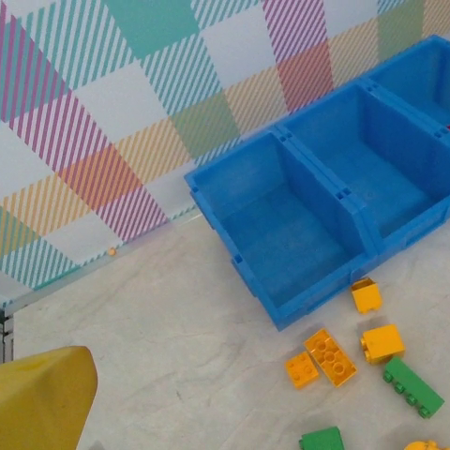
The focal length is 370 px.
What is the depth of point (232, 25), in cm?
47.6
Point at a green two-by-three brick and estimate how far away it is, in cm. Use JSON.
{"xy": [421, 396], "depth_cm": 37.7}
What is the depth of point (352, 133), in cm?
61.2
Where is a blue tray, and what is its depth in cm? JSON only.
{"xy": [353, 177], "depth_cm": 59.0}
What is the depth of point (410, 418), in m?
0.39
